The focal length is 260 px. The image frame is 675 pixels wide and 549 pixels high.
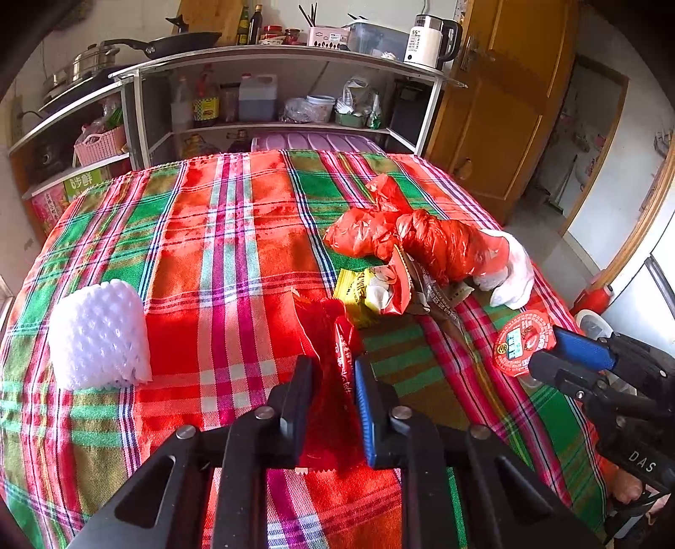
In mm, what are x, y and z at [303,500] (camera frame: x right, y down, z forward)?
(-14, 93, 90)

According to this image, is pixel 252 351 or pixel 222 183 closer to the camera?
pixel 252 351

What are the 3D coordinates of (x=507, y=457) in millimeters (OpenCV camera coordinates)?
(50, 47, 52)

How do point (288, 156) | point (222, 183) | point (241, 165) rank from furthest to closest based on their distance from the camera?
point (288, 156)
point (241, 165)
point (222, 183)

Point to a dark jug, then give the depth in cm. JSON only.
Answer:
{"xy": [257, 97], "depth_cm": 79.1}

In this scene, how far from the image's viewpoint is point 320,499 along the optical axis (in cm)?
9.1

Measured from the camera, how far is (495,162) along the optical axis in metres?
1.045

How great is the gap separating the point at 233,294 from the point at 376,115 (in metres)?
1.163

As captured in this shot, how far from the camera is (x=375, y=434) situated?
7.2 centimetres

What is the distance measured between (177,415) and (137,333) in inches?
1.79

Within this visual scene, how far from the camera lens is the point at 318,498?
0.091 metres

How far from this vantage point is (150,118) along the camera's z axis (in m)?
0.575

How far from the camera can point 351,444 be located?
10.7 centimetres

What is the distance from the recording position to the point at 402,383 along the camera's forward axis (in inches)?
5.41

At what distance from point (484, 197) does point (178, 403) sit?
5.141 feet

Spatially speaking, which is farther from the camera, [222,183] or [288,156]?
[288,156]

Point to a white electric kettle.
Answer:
(428, 42)

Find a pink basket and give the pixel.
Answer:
(101,144)

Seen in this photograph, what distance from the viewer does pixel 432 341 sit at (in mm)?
159

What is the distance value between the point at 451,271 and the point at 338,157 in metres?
0.254
